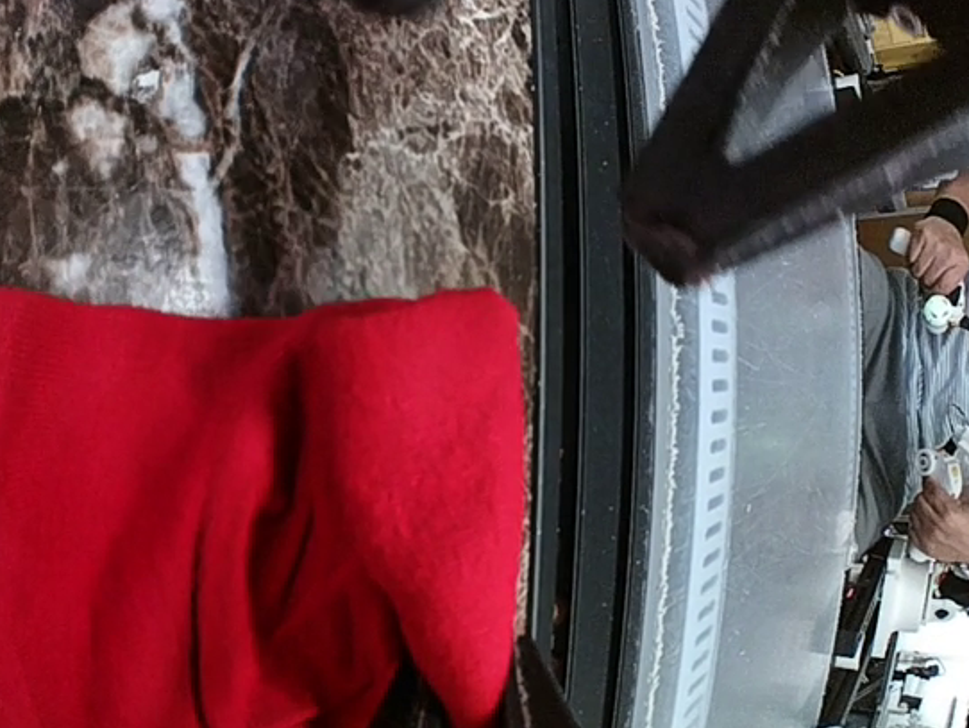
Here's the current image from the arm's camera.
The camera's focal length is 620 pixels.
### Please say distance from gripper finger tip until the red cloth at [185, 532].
About 1.9 in.

